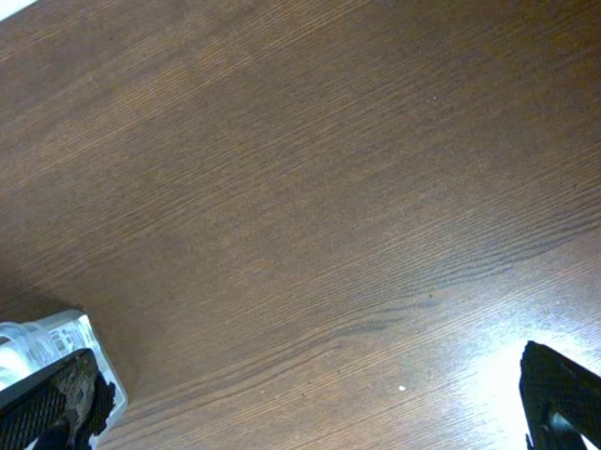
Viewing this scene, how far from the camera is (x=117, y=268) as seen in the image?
38.7 centimetres

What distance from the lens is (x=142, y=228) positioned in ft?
1.260

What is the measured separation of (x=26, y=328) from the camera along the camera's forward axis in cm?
30.3

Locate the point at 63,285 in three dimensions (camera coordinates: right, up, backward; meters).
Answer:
(-0.231, -0.059, -0.390)

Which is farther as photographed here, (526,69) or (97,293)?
(97,293)

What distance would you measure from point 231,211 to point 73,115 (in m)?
0.179

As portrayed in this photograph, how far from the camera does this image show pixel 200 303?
38.5cm

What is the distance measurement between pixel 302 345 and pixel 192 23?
0.319 metres

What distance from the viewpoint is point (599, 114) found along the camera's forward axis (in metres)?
0.362

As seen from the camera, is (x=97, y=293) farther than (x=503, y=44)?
Yes

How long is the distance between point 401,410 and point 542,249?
0.648 ft

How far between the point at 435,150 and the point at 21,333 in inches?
14.51

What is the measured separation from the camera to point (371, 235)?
14.78 inches

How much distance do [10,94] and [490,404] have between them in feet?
1.782

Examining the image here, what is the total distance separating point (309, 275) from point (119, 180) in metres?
0.202

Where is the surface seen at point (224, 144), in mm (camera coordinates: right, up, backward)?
(-71, 75, -378)

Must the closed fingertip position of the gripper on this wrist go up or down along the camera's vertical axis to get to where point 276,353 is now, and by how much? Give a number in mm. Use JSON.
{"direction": "down", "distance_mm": 87}

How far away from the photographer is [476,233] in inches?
14.62

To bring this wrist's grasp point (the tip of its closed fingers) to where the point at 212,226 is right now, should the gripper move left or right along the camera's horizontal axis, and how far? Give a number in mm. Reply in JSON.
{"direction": "left", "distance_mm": 81}

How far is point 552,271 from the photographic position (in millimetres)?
370

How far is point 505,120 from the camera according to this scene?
0.366 meters

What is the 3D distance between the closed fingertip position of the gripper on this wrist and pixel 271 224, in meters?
0.287

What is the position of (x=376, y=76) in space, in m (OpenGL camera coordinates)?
(0.069, 0.135, -0.369)

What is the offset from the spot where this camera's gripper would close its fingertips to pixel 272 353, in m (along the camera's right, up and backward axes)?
(-0.025, -0.087, -0.289)
